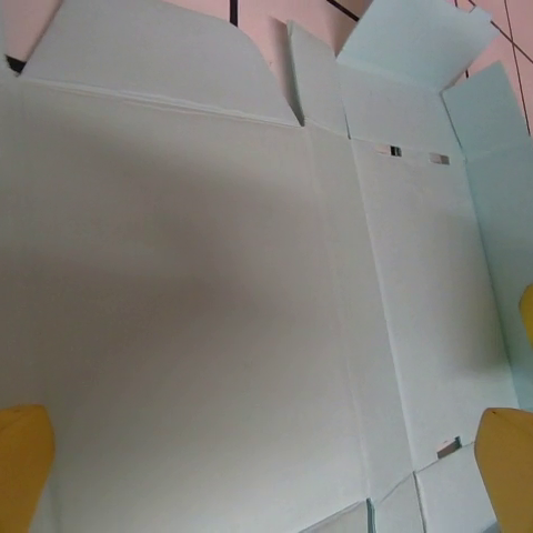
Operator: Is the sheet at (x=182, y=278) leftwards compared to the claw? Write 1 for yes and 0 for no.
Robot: 1
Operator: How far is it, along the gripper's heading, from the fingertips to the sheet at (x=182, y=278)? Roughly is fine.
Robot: The sheet at (x=182, y=278) is 0.05 m ahead.
